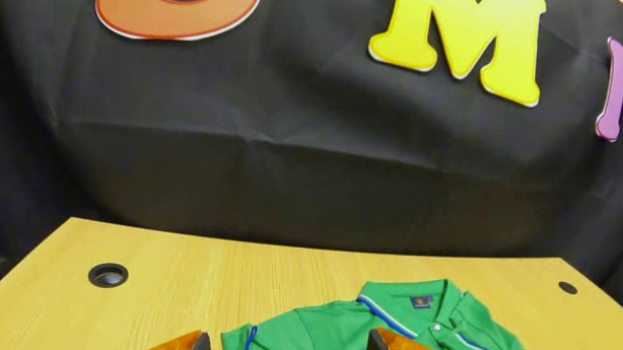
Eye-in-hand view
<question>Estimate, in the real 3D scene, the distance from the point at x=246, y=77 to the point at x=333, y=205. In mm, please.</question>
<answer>252 mm</answer>
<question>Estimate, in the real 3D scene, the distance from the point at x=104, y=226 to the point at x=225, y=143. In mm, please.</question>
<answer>245 mm</answer>
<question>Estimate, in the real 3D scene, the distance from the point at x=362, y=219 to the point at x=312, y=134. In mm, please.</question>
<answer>179 mm</answer>
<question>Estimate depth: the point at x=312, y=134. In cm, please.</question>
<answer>45.7 cm</answer>
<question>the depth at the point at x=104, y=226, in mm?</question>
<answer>425 mm</answer>
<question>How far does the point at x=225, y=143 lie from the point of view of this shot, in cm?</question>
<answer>44.3 cm</answer>
